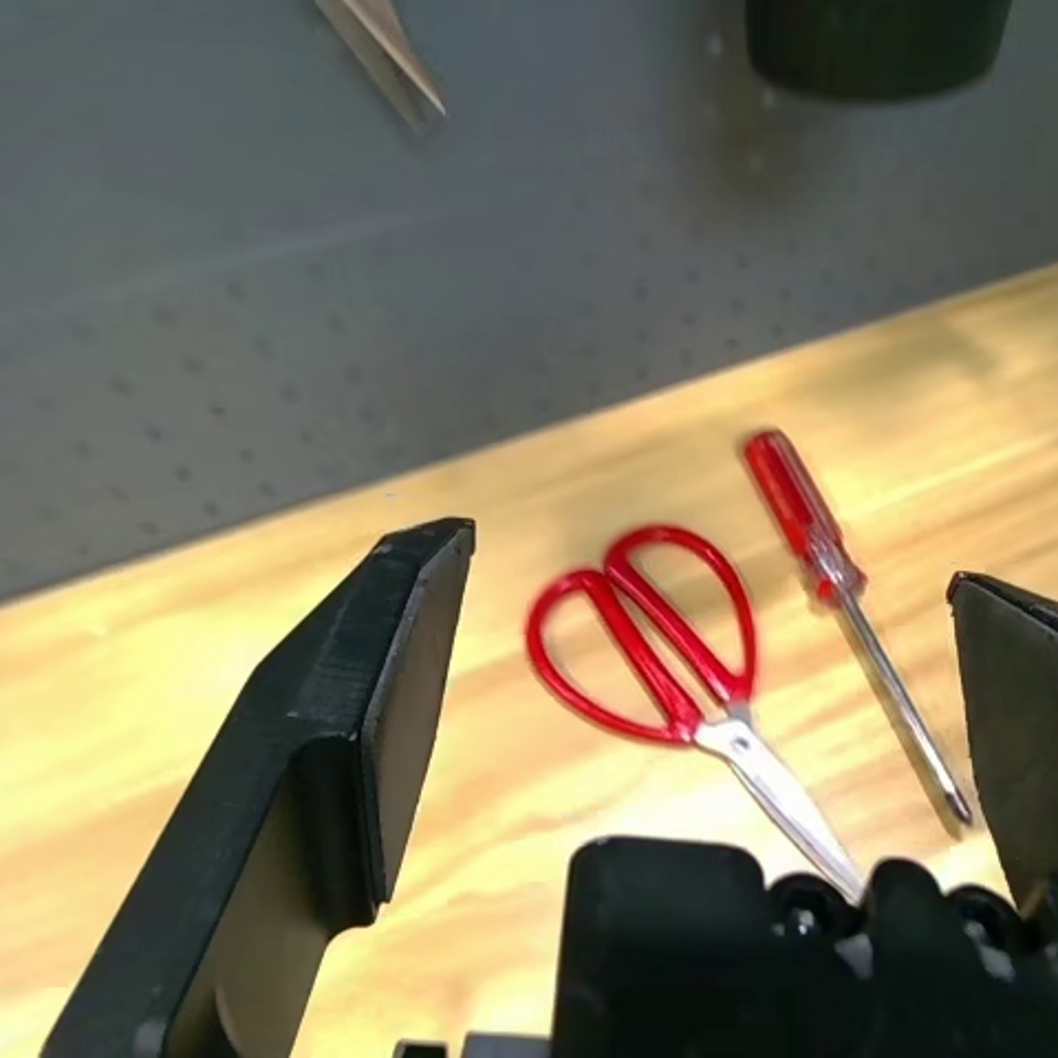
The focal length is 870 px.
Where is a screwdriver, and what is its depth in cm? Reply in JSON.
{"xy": [807, 523], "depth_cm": 36.2}
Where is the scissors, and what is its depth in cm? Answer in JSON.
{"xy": [611, 585], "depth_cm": 35.7}
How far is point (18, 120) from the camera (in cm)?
21.8
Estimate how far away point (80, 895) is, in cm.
29.6
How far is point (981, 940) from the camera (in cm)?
6.5
